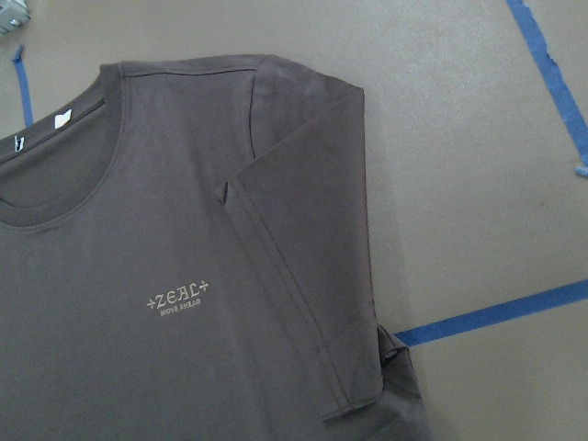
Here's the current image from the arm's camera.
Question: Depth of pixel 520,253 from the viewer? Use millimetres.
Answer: 249

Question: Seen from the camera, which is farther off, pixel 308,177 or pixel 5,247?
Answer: pixel 5,247

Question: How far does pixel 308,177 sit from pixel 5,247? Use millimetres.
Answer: 292

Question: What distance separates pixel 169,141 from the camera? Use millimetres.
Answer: 341

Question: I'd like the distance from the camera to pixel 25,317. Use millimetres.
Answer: 366

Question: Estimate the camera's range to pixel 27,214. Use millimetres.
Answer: 382

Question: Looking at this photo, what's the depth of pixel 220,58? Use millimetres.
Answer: 337

